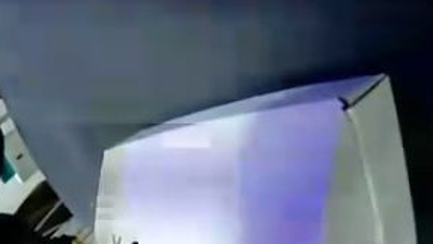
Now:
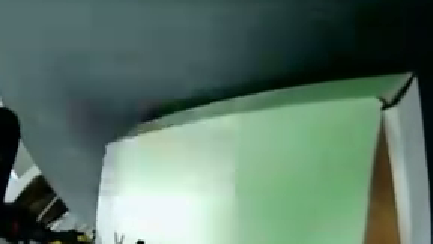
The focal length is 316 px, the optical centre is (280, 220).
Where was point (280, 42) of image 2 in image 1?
[269, 54]
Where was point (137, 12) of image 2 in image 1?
[135, 24]
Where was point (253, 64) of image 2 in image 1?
[244, 75]
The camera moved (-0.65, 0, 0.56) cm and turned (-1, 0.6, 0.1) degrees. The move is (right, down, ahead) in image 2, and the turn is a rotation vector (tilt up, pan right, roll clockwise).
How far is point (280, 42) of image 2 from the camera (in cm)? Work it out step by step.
Same point in image 1: (269, 54)
Lens distortion: too large to triangulate
Depth ≈ 12.6 cm
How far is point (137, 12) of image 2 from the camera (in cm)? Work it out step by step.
Same point in image 1: (135, 24)
Lens distortion: too large to triangulate
Depth ≈ 14.7 cm
